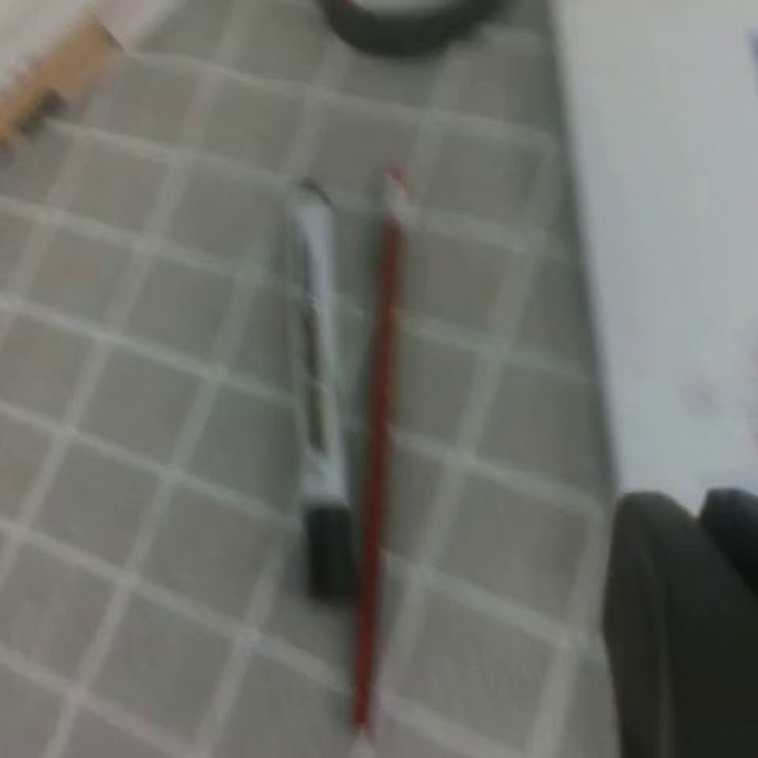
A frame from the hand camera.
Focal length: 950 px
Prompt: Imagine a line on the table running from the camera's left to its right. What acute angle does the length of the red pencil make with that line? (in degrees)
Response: Approximately 86°.

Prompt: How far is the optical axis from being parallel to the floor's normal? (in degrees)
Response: Approximately 24°.

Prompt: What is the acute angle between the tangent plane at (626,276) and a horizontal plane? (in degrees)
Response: Approximately 3°.

